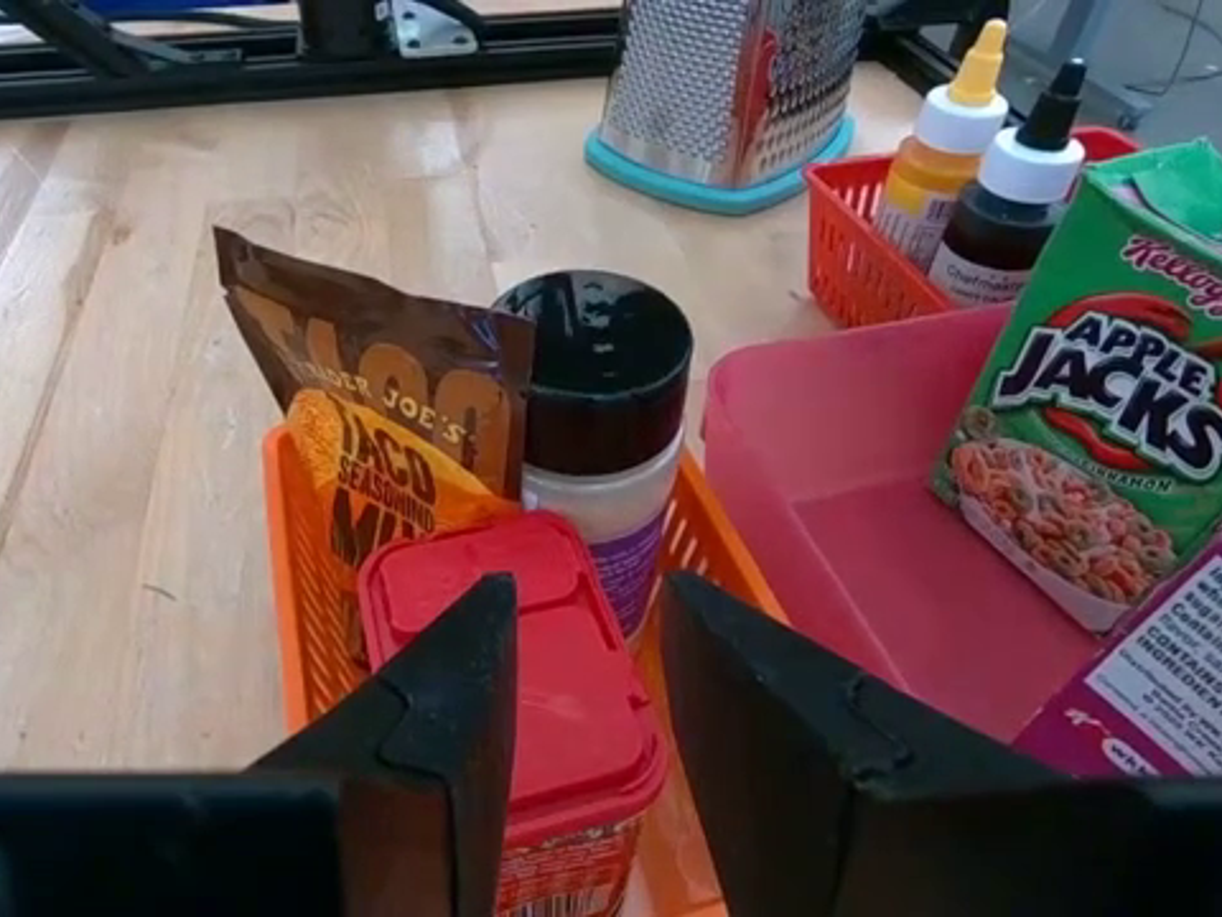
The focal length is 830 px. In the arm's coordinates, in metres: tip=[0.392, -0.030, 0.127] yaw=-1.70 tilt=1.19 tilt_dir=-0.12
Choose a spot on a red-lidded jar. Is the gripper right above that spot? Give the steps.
Red-lidded jar: at (589, 755)
Spot straight below the gripper: (575, 763)
Error right in the picture ≈ 0.003 m
Error up in the picture ≈ 0.001 m
Picture right, in the arm's axes = (cos(yaw), sin(yaw)) = (cos(-1.70), sin(-1.70)) = (-0.129, -0.992)
Picture up, in the arm's axes = (-sin(yaw), cos(yaw)) = (0.992, -0.129)
Move = error right × picture right + error up × picture up = 0.003 × (-0.129, -0.992) + 0.001 × (0.992, -0.129) = (0.001, -0.003) m
Goal = tip + move = (0.392, -0.030) + (0.001, -0.003) = (0.393, -0.033) m
Length of the move = √(0.001² + (-0.003)²) = 0.003 m
Lined up (within 0.02 m)? 0.003 < 0.02, so yes
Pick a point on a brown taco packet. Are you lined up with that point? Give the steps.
Brown taco packet: at (395, 368)
Spot straight below the gripper: (575, 763)
Error right in the picture ≈ -0.033 m
Error up in the picture ≈ 0.069 m
Picture right, in the arm's axes = (cos(yaw), sin(yaw)) = (cos(-1.70), sin(-1.70)) = (-0.129, -0.992)
Picture up, in the arm's axes = (-sin(yaw), cos(yaw)) = (0.992, -0.129)
Move = error right × picture right + error up × picture up = -0.033 × (-0.129, -0.992) + 0.069 × (0.992, -0.129) = (0.073, 0.024) m
Goal = tip + move = (0.392, -0.030) + (0.073, 0.024) = (0.465, -0.006) m
Length of the move = √(0.073² + 0.024²) = 0.077 m
Lined up (within 0.02 m)? 0.077 ≥ 0.02, so no
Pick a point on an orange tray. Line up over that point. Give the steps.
Orange tray: at (701, 548)
Spot straight below the gripper: (575, 763)
Error right in the picture ≈ 0.039 m
Error up in the picture ≈ 0.079 m
Picture right, in the arm's axes = (cos(yaw), sin(yaw)) = (cos(-1.70), sin(-1.70)) = (-0.129, -0.992)
Picture up, in the arm's axes = (-sin(yaw), cos(yaw)) = (0.992, -0.129)
Move = error right × picture right + error up × picture up = 0.039 × (-0.129, -0.992) + 0.079 × (0.992, -0.129) = (0.073, -0.049) m
Goal = tip + move = (0.392, -0.030) + (0.073, -0.049) = (0.465, -0.079) m
Length of the move = √(0.073² + (-0.049)²) = 0.088 m
Already lined up (within 0.02 m)? 0.088 ≥ 0.02, so no
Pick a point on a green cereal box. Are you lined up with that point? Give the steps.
Green cereal box: at (1139, 429)
Spot straight below the gripper: (575, 763)
Error right in the picture ≈ 0.155 m
Error up in the picture ≈ 0.097 m
Picture right, in the arm's axes = (cos(yaw), sin(yaw)) = (cos(-1.70), sin(-1.70)) = (-0.129, -0.992)
Picture up, in the arm's axes = (-sin(yaw), cos(yaw)) = (0.992, -0.129)
Move = error right × picture right + error up × picture up = 0.155 × (-0.129, -0.992) + 0.097 × (0.992, -0.129) = (0.076, -0.166) m
Goal = tip + move = (0.392, -0.030) + (0.076, -0.166) = (0.468, -0.196) m
Length of the move = √(0.076² + (-0.166)²) = 0.183 m
Lined up (within 0.02 m)? 0.183 ≥ 0.02, so no
